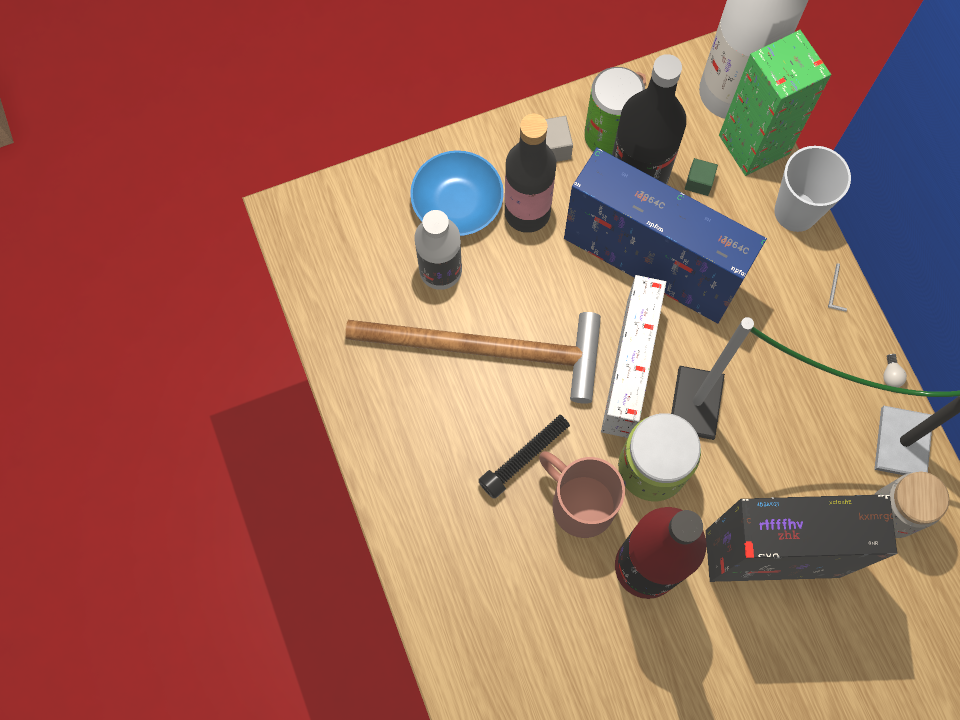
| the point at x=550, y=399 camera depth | 1.48 m. |
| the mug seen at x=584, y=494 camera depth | 1.44 m. |
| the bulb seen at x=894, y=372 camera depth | 1.45 m. |
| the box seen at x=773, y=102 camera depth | 1.39 m. |
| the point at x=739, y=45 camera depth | 1.43 m. |
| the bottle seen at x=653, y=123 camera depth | 1.34 m. |
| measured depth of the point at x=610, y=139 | 1.52 m. |
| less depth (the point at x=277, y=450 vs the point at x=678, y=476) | The point at x=678, y=476. |
